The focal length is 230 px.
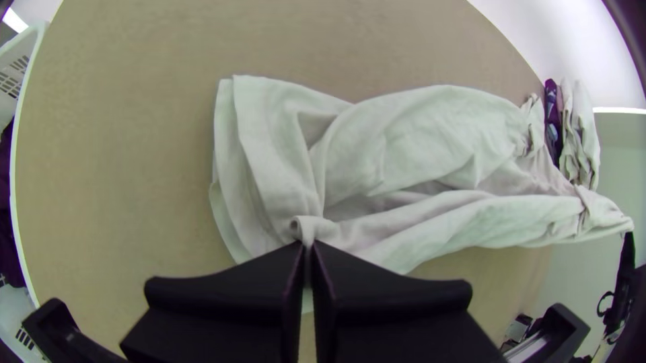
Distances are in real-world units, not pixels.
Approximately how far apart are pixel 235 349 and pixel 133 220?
5.64 inches

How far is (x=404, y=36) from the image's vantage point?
6.92 inches

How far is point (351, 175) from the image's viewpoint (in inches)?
5.59

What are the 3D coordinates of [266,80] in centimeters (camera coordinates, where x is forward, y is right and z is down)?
(12.7, -2.4, -6.3)

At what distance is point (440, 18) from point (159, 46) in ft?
0.97

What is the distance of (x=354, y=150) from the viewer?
0.14m

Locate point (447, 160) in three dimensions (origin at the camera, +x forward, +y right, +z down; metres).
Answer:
(0.168, 0.117, -0.021)

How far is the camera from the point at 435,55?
18.8cm

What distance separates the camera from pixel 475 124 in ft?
0.65

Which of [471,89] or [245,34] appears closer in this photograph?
[245,34]

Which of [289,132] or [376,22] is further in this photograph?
[376,22]

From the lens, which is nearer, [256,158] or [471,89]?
[256,158]

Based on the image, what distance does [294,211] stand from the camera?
0.391 feet

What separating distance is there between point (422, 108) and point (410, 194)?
0.08 m

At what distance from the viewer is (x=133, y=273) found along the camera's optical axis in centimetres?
12.8

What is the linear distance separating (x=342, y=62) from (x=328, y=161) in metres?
0.09

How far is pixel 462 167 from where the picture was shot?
171 millimetres
